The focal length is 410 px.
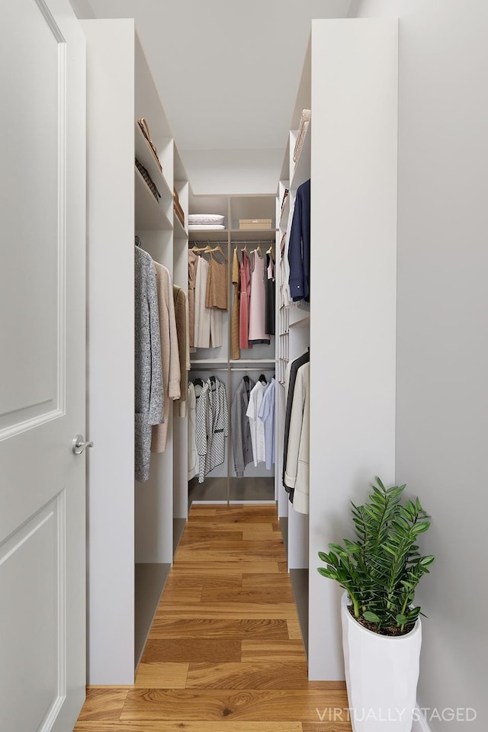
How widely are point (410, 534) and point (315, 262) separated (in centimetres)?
91

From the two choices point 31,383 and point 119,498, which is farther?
point 119,498

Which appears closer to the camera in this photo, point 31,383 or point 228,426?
point 31,383

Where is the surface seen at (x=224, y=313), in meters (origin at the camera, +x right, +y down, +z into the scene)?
(-0.17, -0.45, 3.58)

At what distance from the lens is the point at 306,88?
177 centimetres

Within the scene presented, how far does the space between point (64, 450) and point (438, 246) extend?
1.23 m

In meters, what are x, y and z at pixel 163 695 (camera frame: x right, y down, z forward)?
(-0.28, 1.14, 1.42)

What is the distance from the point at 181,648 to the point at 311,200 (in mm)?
1803

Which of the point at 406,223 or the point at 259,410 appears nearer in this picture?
the point at 406,223

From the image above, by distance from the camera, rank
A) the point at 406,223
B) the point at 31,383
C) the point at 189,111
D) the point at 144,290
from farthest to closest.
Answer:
1. the point at 189,111
2. the point at 144,290
3. the point at 406,223
4. the point at 31,383

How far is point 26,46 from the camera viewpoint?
1000mm

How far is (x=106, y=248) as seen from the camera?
1471 mm

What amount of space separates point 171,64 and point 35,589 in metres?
2.91

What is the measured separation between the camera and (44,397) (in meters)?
1.11

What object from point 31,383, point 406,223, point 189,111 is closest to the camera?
point 31,383

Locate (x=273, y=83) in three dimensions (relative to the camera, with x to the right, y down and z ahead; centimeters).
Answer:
(20, -188, 274)

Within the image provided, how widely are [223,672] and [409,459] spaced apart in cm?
105

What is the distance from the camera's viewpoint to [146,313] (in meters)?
1.67

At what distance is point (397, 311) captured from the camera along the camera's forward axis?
57.1 inches

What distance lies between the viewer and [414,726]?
50.6 inches

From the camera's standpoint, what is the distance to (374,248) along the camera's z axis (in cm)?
146

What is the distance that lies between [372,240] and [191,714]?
1713 mm

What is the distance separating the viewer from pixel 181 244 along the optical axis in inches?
110
